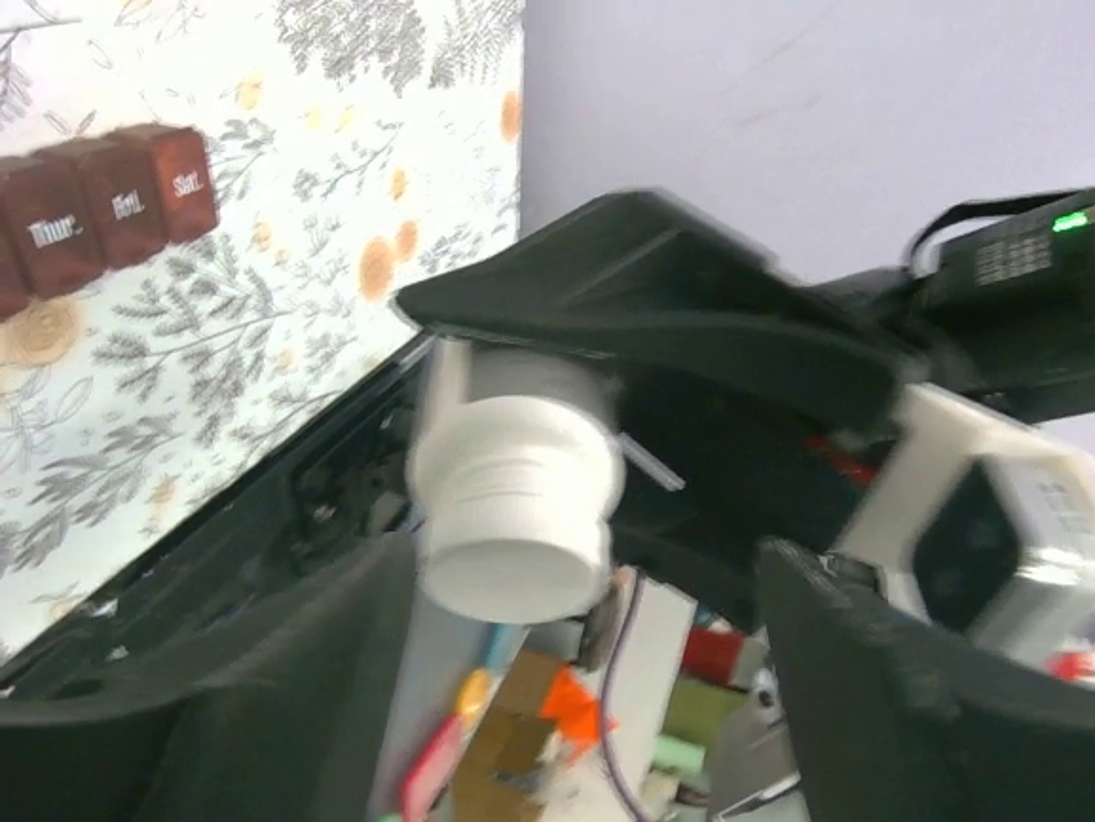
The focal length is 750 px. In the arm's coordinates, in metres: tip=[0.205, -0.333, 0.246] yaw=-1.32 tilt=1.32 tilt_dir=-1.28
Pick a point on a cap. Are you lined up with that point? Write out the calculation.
Cap: pixel (513, 485)
Spot straight below the gripper: (535, 541)
Error right in the picture ~ 0.009 m, after correcting for the viewing angle (in raw pixels, the point is left of the landing spot)
Error up in the picture ~ 0.005 m
Picture right, in the arm's axes = (cos(yaw), sin(yaw)) = (cos(-1.32), sin(-1.32)) = (0.248, -0.969)
Picture up, in the arm's axes = (-sin(yaw), cos(yaw)) = (0.969, 0.248)
Move = error right * picture right + error up * picture up = 0.009 * (0.248, -0.969) + 0.005 * (0.969, 0.248) = (0.007, -0.007) m
Target = tip + move = (0.205, -0.333) + (0.007, -0.007) = (0.212, -0.340) m
Distance to move = sqrt(0.007**2 + (-0.007)**2) = 0.010 m
Lined up (within 0.02 m)? 0.010 < 0.02, so yes
